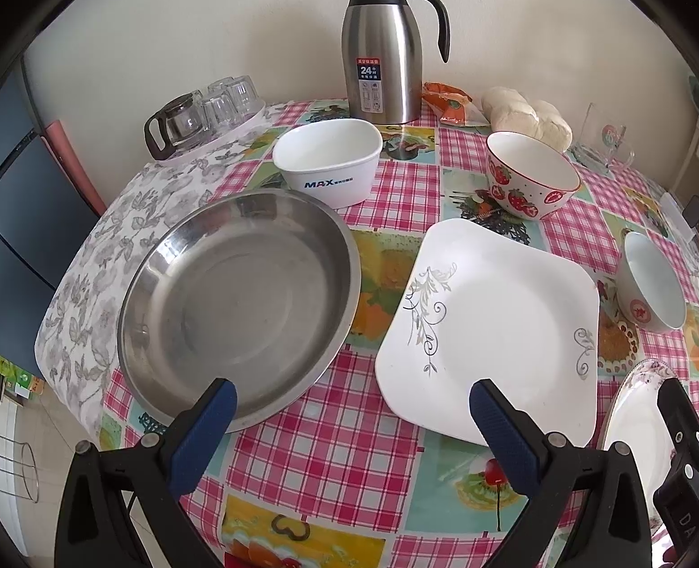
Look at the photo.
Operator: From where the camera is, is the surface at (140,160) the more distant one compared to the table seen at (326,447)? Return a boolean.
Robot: True
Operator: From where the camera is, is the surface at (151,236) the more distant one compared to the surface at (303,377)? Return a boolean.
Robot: True
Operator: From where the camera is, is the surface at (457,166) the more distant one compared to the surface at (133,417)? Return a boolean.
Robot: True
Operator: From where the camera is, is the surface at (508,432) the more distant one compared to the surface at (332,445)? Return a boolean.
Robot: False
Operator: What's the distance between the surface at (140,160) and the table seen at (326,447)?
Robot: 112.1 cm.
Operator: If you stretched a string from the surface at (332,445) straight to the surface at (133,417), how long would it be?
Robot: 18.5 cm.
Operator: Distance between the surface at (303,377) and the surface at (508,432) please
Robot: 11.9 cm.
